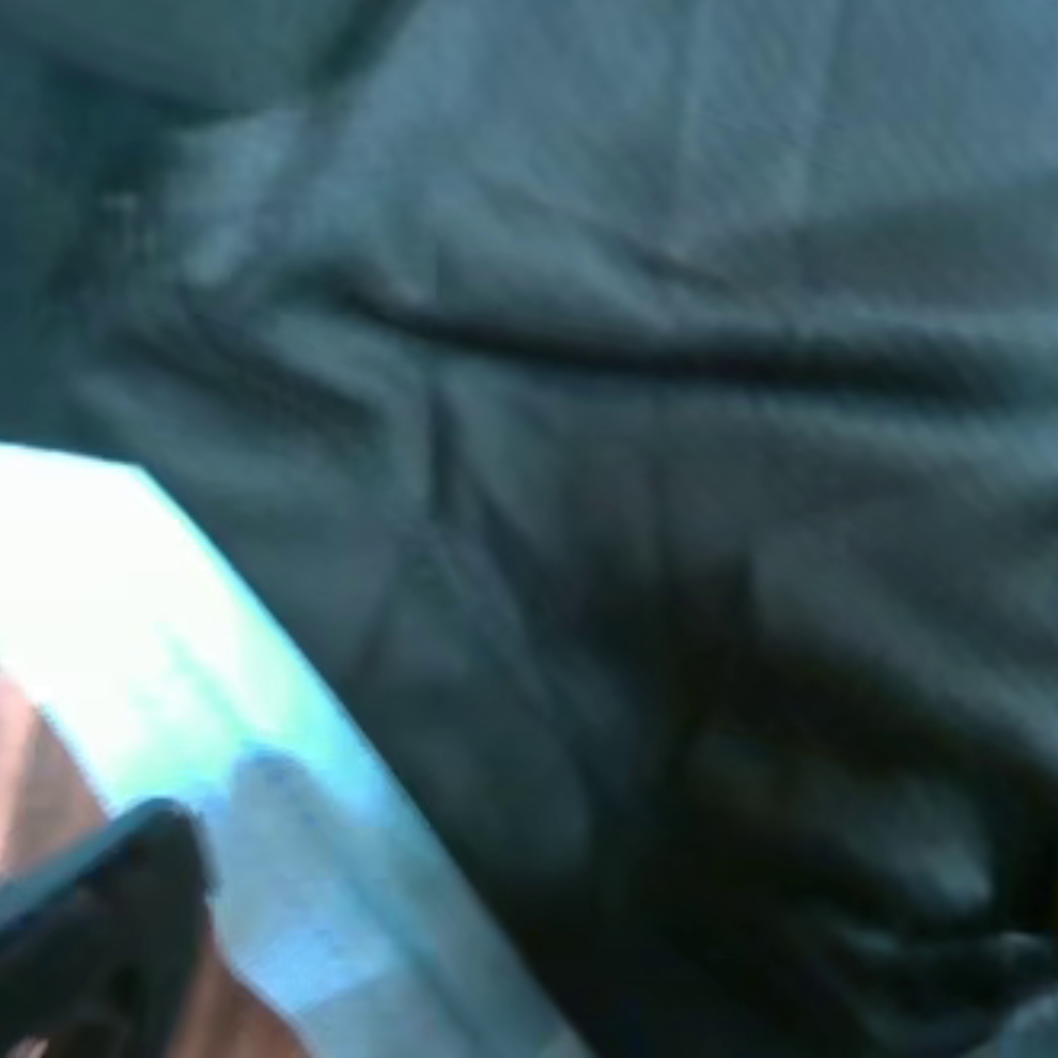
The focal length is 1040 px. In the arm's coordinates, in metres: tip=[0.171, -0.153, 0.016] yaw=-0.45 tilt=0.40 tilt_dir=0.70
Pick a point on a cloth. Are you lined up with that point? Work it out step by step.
Cloth: pixel (880, 389)
Spot straight below the gripper: (609, 805)
Error right in the image ~ 0.026 m
Error up in the image ~ 0.043 m
Image right, in the arm's axes = (cos(yaw), sin(yaw)) = (cos(-0.45), sin(-0.45)) = (0.900, -0.435)
Image up, in the arm's axes = (-sin(yaw), cos(yaw)) = (0.435, 0.900)
Move = error right * image right + error up * image up = 0.026 * (0.900, -0.435) + 0.043 * (0.435, 0.900) = (0.042, 0.027) m
Target = tip + move = (0.171, -0.153) + (0.042, 0.027) = (0.213, -0.126) m
Length of the move = sqrt(0.042**2 + 0.027**2) = 0.050 m
Lined up (within 0.02 m)? 0.050 >= 0.02, so no
